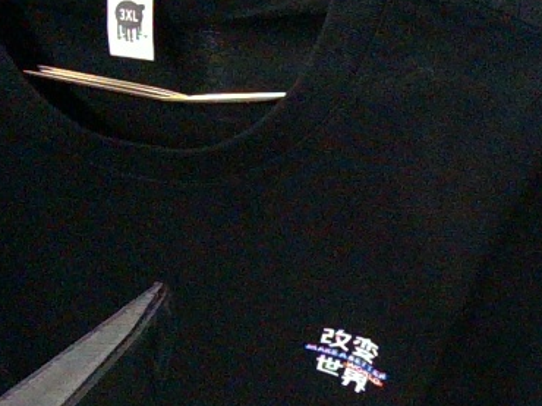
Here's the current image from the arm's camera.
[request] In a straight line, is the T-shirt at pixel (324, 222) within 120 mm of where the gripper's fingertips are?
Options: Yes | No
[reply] No
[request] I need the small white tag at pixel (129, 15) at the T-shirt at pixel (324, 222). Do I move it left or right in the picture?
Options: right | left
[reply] right
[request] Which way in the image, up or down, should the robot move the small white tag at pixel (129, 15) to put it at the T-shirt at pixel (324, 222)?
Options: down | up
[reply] down
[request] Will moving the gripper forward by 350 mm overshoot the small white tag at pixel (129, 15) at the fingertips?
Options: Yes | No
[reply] Yes
